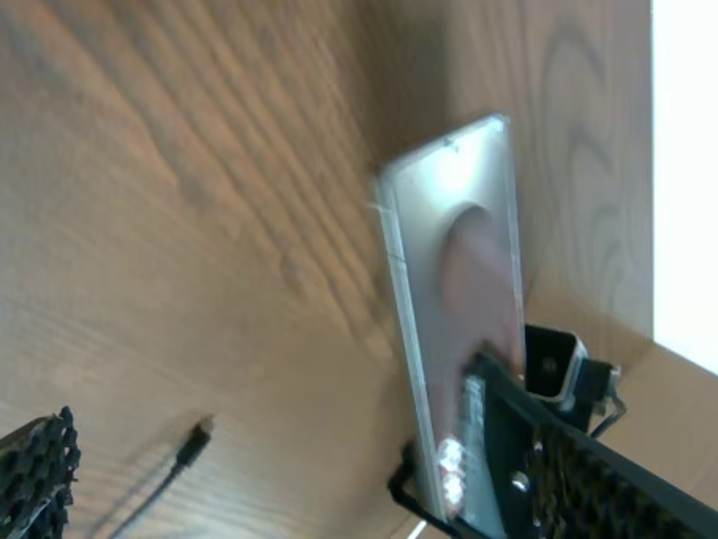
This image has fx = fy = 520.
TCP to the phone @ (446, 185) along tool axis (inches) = 4.2
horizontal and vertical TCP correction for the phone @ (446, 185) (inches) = right 1.8 and up 0.7
